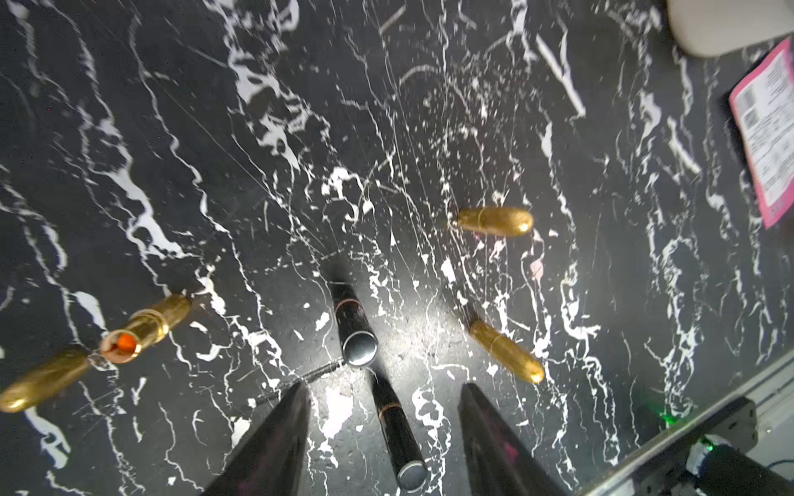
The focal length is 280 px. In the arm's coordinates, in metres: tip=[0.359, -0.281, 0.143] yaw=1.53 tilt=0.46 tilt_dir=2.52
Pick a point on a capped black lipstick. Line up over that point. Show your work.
Capped black lipstick: at (399, 433)
Spot straight below the gripper: (363, 336)
Error right in the image ≈ 0.028 m
Error up in the image ≈ -0.077 m
Image right, in the arm's axes = (cos(yaw), sin(yaw)) = (cos(1.53), sin(1.53)) = (0.041, 0.999)
Image up, in the arm's axes = (-sin(yaw), cos(yaw)) = (-0.999, 0.041)
Move = error right × image right + error up × image up = 0.028 × (0.041, 0.999) + (-0.077) × (-0.999, 0.041) = (0.078, 0.025) m
New position = tip + move = (0.359, -0.281) + (0.078, 0.025) = (0.437, -0.256) m
Distance to move = √(0.078² + 0.025²) = 0.082 m
Lined up already (within 0.02 m)? 0.082 ≥ 0.02, so no
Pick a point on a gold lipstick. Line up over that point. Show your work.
Gold lipstick: at (141, 329)
Spot straight below the gripper: (363, 336)
Error right in the image ≈ -0.112 m
Error up in the image ≈ 0.003 m
Image right, in the arm's axes = (cos(yaw), sin(yaw)) = (cos(1.53), sin(1.53)) = (0.041, 0.999)
Image up, in the arm's axes = (-sin(yaw), cos(yaw)) = (-0.999, 0.041)
Move = error right × image right + error up × image up = -0.112 × (0.041, 0.999) + 0.003 × (-0.999, 0.041) = (-0.008, -0.112) m
New position = tip + move = (0.359, -0.281) + (-0.008, -0.112) = (0.351, -0.393) m
Distance to move = √((-0.008)² + (-0.112)²) = 0.112 m
Lined up already (within 0.02 m)? 0.112 ≥ 0.02, so no
